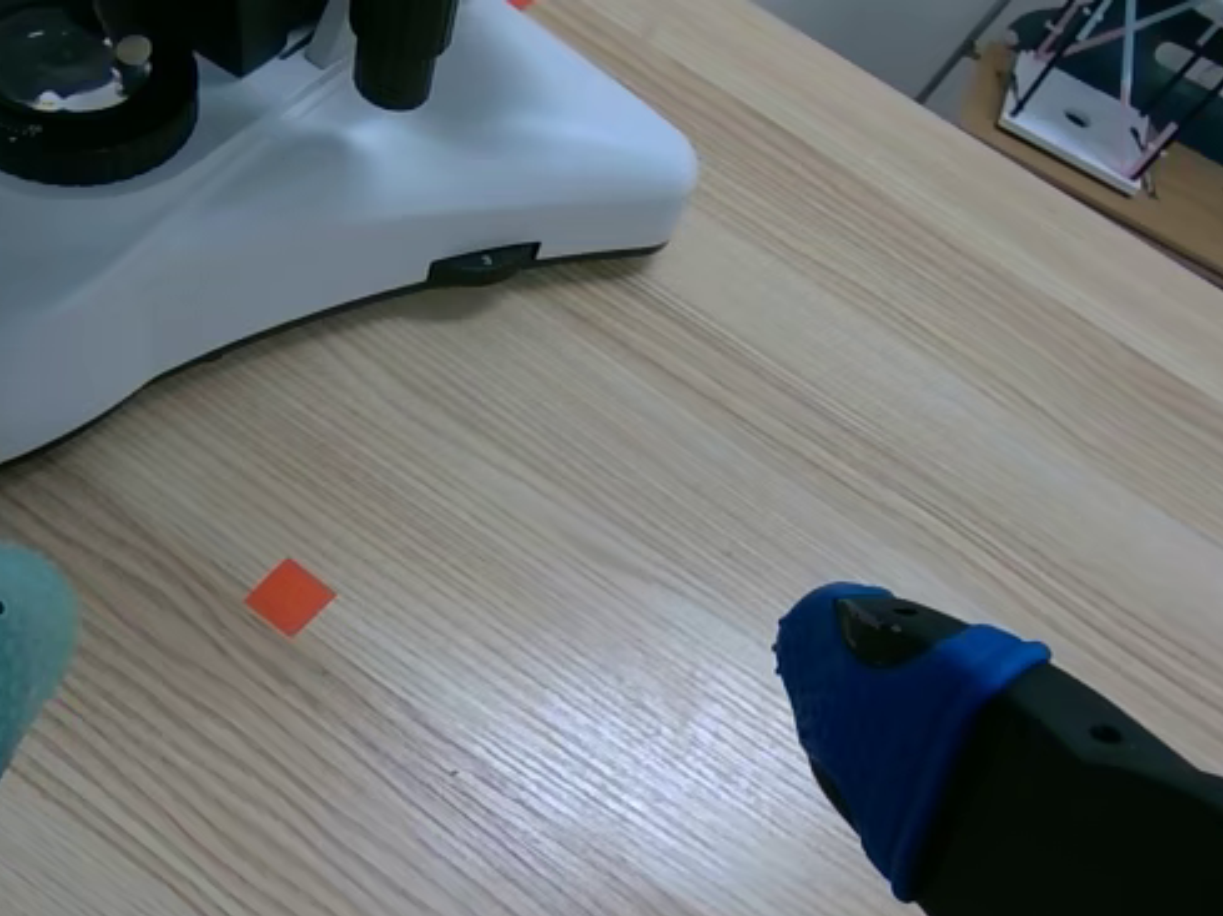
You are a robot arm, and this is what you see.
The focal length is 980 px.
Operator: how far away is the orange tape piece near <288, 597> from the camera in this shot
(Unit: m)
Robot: The depth is 0.287 metres.
